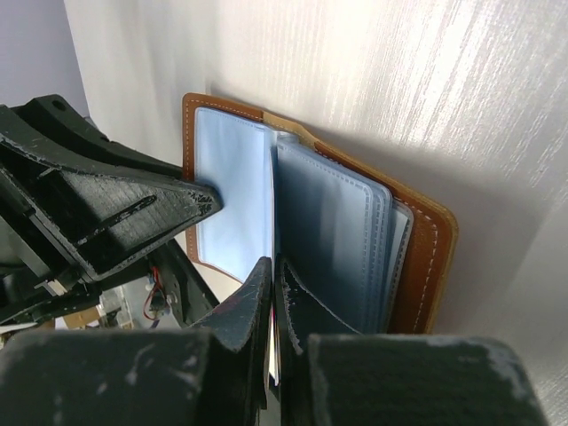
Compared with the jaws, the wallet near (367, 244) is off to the right.
